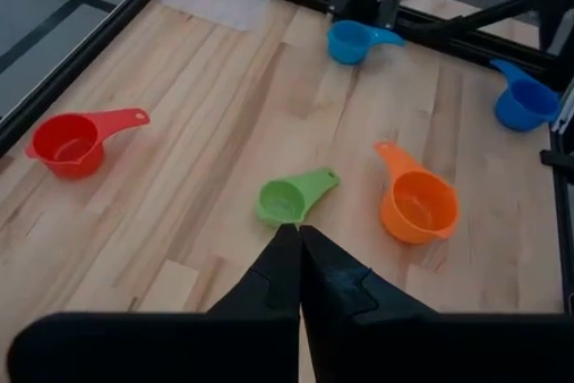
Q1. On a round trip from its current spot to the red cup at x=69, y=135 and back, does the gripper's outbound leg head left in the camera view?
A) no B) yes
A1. B

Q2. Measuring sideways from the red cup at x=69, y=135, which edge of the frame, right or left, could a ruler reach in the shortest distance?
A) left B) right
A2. A

